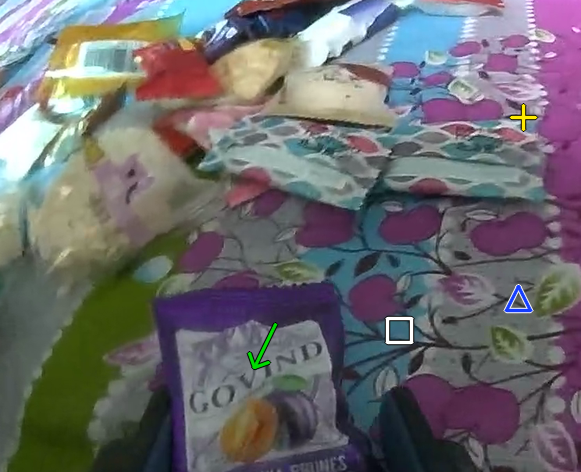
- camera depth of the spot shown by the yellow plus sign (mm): 197
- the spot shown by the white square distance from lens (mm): 143
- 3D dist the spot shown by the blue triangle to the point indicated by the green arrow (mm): 86
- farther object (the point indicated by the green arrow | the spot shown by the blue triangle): spot shown by the blue triangle
